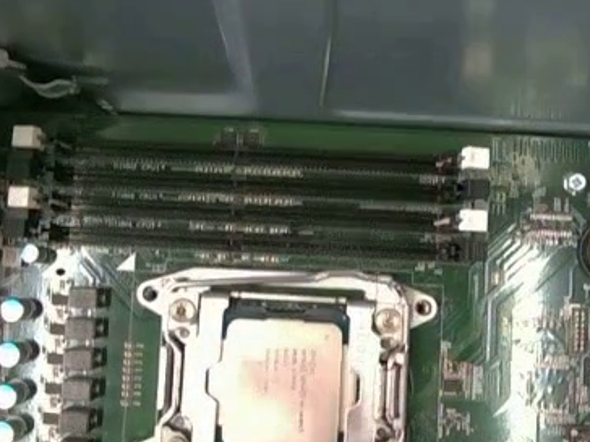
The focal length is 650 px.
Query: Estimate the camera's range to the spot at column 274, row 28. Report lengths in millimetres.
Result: 157
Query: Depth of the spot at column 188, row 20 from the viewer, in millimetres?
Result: 158
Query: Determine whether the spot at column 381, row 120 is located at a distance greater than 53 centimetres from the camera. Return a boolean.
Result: false
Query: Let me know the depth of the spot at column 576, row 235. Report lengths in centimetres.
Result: 22.4
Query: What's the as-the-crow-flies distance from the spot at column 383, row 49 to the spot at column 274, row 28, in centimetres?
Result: 2.9
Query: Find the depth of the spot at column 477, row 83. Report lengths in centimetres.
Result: 18.7
